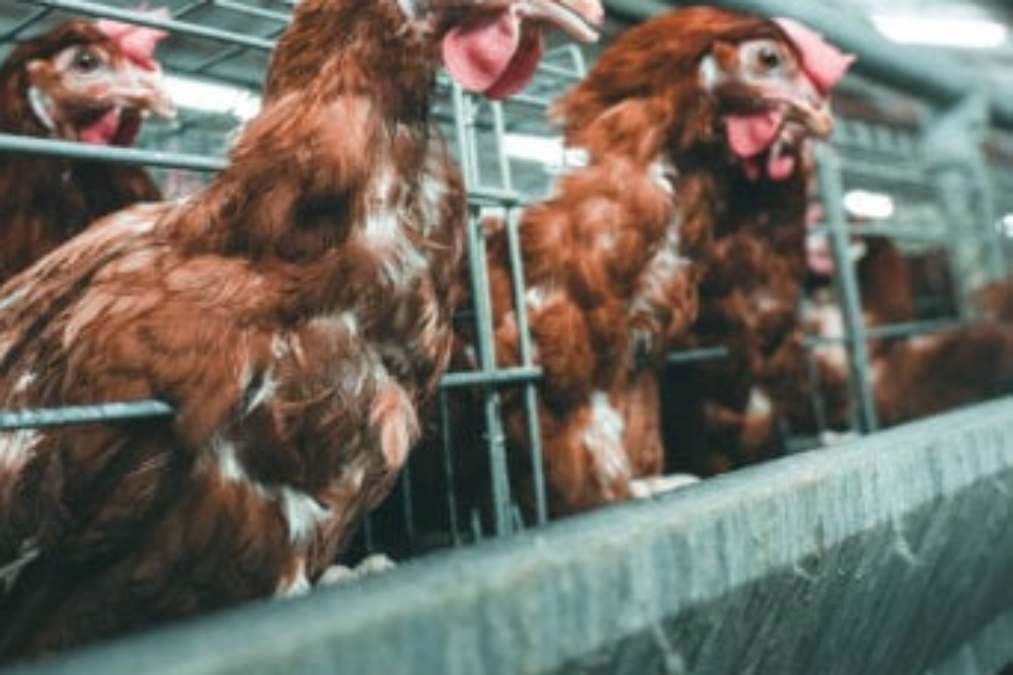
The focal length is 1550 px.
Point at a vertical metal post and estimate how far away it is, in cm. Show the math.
Location: (484, 315)
Edge pixels: (454, 84), (502, 534)
Size in the image = √((502 - 454)² + (534 - 84)²) = 453 px
Actual size ≈ 19.3 cm
Depth = focal length · actual size / size in the image = 1550 · 19.3 / 453 = 66.0 cm
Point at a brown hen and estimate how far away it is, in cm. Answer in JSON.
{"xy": [229, 321], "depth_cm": 50.0}
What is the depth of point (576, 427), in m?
0.69
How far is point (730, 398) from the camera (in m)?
0.83
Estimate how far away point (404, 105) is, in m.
0.54
